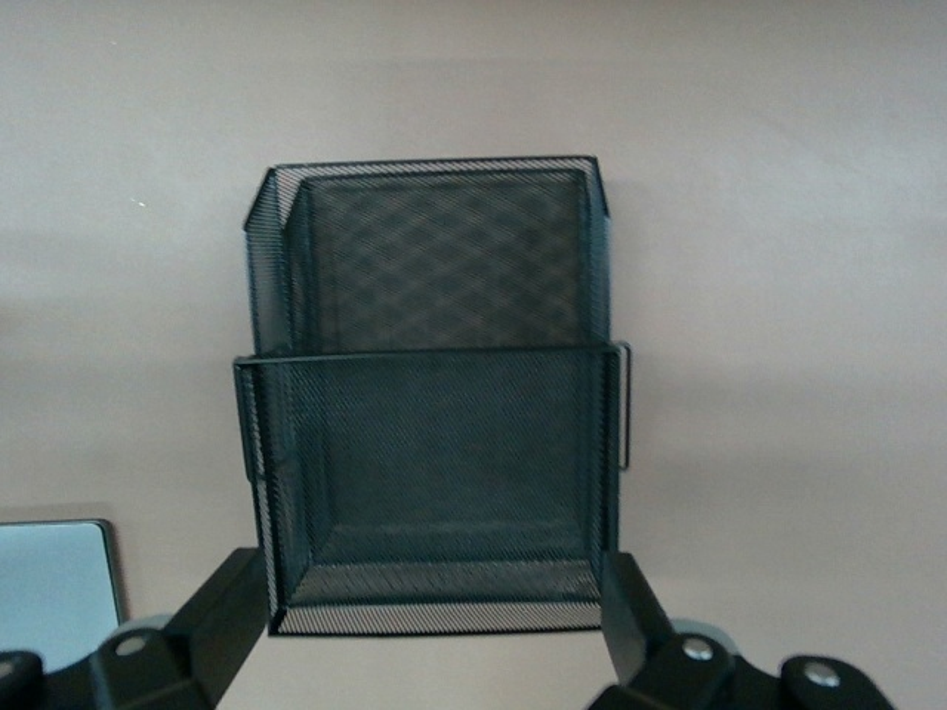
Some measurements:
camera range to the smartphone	55.8 centimetres
